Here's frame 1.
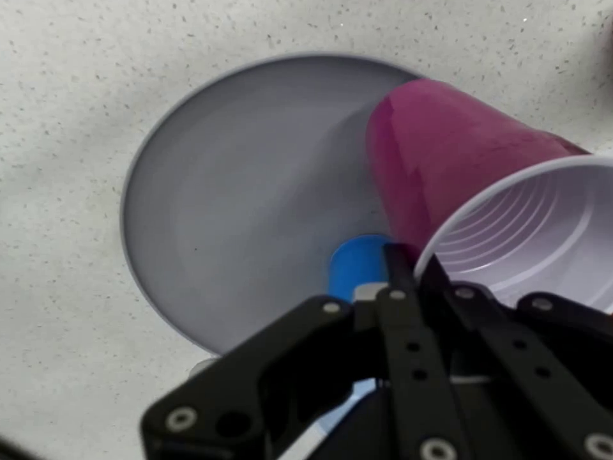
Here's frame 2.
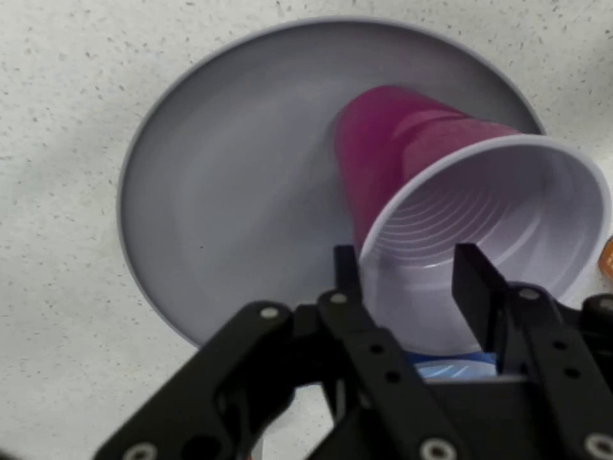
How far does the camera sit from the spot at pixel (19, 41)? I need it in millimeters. 237
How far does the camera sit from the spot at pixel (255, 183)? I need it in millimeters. 279
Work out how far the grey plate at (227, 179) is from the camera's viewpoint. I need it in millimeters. 278
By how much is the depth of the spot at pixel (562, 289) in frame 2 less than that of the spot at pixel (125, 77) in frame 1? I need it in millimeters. 84
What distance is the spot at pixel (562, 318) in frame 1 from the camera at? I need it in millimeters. 113
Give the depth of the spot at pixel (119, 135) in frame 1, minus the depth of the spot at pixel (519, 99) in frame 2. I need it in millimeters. 52
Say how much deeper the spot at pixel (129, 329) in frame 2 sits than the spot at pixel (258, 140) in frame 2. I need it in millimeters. 88
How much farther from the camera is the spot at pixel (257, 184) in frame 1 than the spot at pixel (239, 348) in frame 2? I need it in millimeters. 201
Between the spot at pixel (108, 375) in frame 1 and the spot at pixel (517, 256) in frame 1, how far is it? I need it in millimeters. 360
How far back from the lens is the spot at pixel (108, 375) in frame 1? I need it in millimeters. 416
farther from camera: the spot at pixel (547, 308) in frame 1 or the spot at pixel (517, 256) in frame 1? spot at pixel (517, 256) in frame 1
